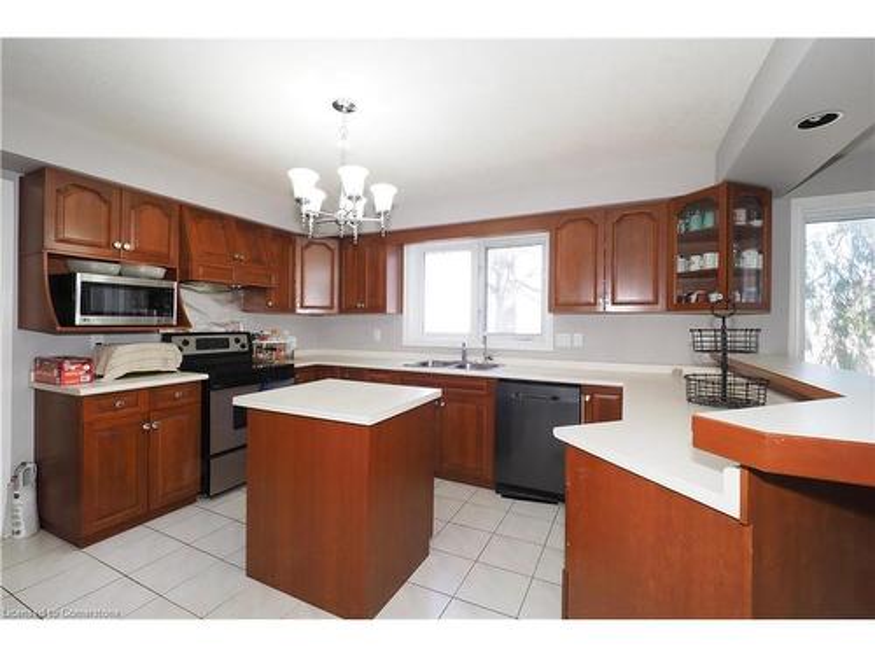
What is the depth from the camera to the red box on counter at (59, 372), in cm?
210.9
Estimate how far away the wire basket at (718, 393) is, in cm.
167.6
